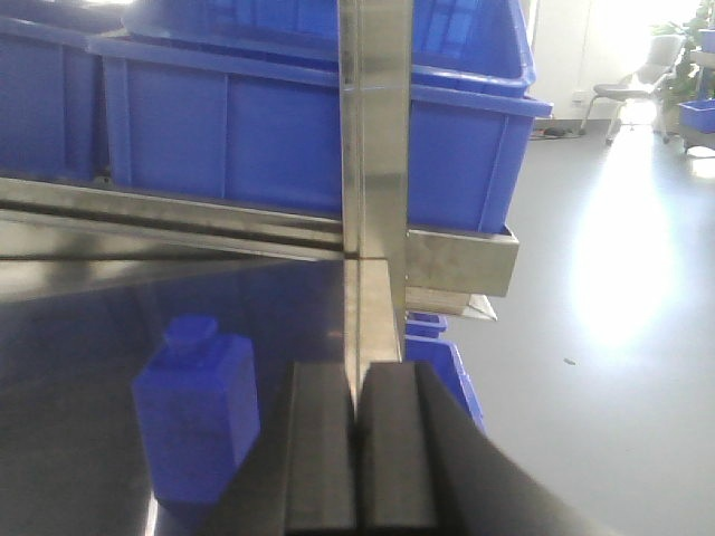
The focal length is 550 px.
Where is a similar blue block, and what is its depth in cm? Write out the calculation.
Pixel: (194, 391)
Opposite edges: (188, 316), (205, 504)
Span in pixels = √((205 − 188)² + (504 − 316)²) = 189 px
Real span ≈ 9.5 cm
Distance from the camera = focal length × real span / span in pixels = 550 × 9.5 / 189 = 27.6 cm
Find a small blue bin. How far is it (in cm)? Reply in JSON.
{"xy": [440, 352], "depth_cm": 113.8}
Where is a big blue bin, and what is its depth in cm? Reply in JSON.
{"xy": [470, 45], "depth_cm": 84.0}
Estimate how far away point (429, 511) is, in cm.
7.7
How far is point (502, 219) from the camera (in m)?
0.626
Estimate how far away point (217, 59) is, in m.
0.552
